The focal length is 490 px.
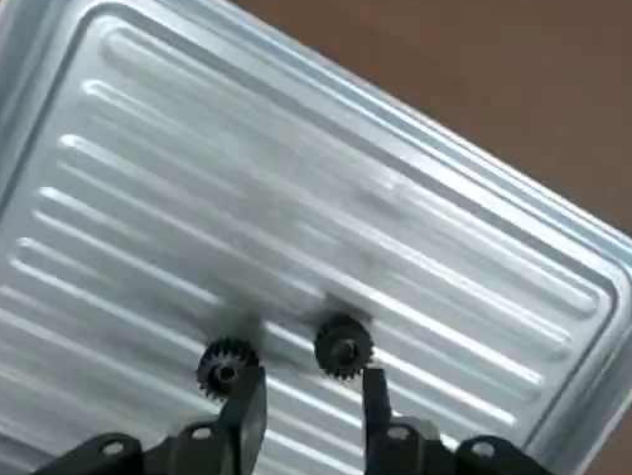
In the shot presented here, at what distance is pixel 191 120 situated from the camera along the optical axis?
0.169m

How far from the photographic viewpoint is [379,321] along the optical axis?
0.608 ft

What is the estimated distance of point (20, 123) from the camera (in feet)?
0.543

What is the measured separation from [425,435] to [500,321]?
9.1 cm

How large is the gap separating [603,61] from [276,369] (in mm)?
166

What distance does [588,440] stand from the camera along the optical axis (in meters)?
0.188

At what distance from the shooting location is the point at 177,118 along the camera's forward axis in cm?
16.8

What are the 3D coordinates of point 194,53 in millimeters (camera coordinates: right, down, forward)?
(-40, -61, 164)

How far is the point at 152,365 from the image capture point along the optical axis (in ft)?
0.613

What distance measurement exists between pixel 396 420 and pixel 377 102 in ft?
0.330

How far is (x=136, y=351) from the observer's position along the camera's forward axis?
186mm

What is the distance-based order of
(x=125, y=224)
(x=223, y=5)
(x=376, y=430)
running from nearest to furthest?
(x=376, y=430) < (x=223, y=5) < (x=125, y=224)

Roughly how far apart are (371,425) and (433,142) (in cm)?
9.8

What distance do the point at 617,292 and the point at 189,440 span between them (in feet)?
0.542

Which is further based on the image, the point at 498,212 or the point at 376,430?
the point at 498,212

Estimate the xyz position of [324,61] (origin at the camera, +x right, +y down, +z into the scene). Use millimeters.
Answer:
(3, -58, 160)

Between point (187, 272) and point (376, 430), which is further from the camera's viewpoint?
point (187, 272)

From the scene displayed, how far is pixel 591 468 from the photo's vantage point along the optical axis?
202mm

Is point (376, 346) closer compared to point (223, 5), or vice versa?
point (223, 5)

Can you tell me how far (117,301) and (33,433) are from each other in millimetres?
63

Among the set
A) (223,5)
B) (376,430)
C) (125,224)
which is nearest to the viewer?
(376,430)

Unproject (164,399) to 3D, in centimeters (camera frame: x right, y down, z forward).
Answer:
(-5.7, 6.2, 19.0)

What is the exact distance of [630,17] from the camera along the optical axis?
0.552 feet
